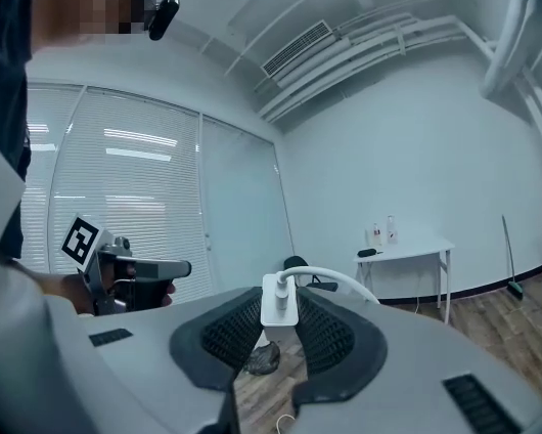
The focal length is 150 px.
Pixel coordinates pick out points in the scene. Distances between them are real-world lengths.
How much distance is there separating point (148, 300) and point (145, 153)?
1.25 meters

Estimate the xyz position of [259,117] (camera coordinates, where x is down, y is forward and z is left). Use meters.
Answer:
(-1.429, 1.967, 0.184)

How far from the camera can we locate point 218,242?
127.3 cm

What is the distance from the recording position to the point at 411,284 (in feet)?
4.02

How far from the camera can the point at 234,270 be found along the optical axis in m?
1.33

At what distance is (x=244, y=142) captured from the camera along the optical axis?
1700mm

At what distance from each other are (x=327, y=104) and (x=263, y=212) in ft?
5.70

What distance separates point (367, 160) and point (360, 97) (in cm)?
85.8

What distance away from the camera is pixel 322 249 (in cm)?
194.1

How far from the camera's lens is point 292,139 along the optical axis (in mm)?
2188

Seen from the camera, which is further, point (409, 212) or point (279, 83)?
point (279, 83)

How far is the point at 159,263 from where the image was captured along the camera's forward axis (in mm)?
187

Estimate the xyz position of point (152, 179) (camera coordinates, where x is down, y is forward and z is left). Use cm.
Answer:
(-26.5, 97.9, 88.0)

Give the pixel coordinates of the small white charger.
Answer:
(277, 304)

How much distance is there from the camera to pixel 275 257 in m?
1.72

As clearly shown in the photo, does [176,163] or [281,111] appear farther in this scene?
[281,111]

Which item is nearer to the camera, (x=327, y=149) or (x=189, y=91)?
(x=189, y=91)

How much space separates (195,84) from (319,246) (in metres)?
2.49
